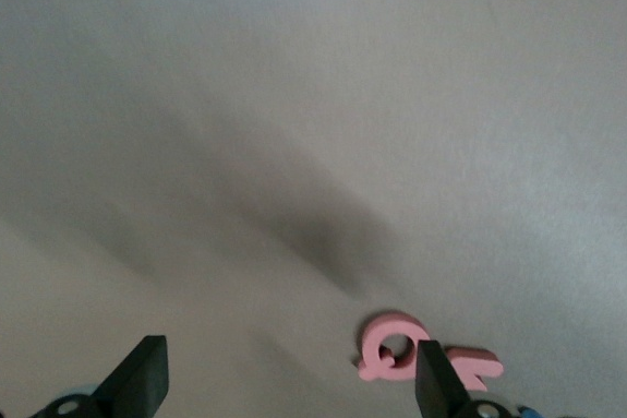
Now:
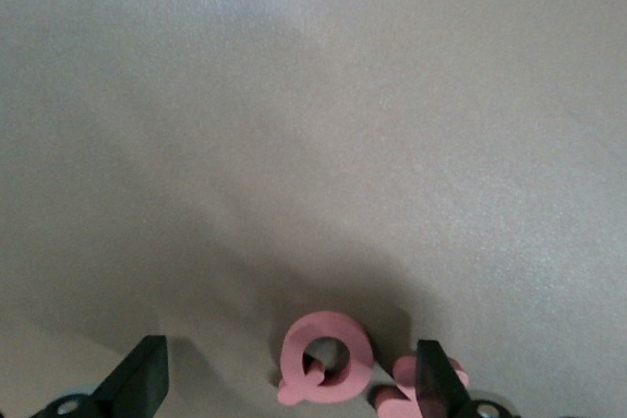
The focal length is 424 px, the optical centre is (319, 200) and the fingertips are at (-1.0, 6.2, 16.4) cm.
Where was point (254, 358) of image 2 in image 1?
[341, 346]
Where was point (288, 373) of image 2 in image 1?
[367, 358]
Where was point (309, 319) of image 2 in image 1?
[383, 320]
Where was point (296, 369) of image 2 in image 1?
[373, 355]
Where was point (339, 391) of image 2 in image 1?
[406, 372]
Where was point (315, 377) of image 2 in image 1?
[388, 361]
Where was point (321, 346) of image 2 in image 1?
[393, 340]
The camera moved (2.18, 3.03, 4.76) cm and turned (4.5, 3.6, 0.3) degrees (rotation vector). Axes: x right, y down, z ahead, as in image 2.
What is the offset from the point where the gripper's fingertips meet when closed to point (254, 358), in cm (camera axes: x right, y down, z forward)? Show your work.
Same point in image 1: (341, 346)
Lens distortion: small
Corrected for the turn = (341, 346) rotated by (-4.5, -3.6, -0.3) degrees = (315, 384)
Parallax in x = 315 - 254 = 61 px
Pixels from centre = 315 - 319 = -4 px
Depth = (focal length * move right - pixels from centre * move ahead) / parallax = (424 * 2.18 - (-4) * 4.76) / 61 = (924.32 - (-19.04)) / 61 = 943.36 / 61 = 15.5 cm
Right of the camera = (x - centre x) * depth / focal length = (254 - 319) * 15.5 / 424 = -2.4 cm
Down from the camera = (y - centre y) * depth / focal length = (358 - 200) * 15.5 / 424 = 5.8 cm
Offset = (right, down, depth) - fingertips = (-2.4, 5.8, 15.5) - (-1.0, 6.2, 16.4) = (-1.4, -0.4, -0.9) cm
Between the fingers? yes
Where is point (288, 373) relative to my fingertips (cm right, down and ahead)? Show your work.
Same point in image 1: (367, 358)
Lens distortion: small
Corrected for the turn = (367, 358) rotated by (-4.5, -3.6, -0.3) degrees = (342, 396)
Parallax in x = 342 - 288 = 54 px
Pixels from centre = 342 - 319 = 23 px
Depth = (focal length * move right - pixels from centre * move ahead) / parallax = (424 * 2.18 - 23 * 4.76) / 54 = (924.32 - 109.48) / 54 = 814.84 / 54 = 15.1 cm
Right of the camera = (x - centre x) * depth / focal length = (288 - 319) * 15.1 / 424 = -1.1 cm
Down from the camera = (y - centre y) * depth / focal length = (373 - 200) * 15.1 / 424 = 6.2 cm
Offset = (right, down, depth) - fingertips = (-1.1, 6.2, 15.1) - (-1.0, 6.2, 16.4) = (-0.1, 0.0, -1.3) cm
Between the fingers? yes
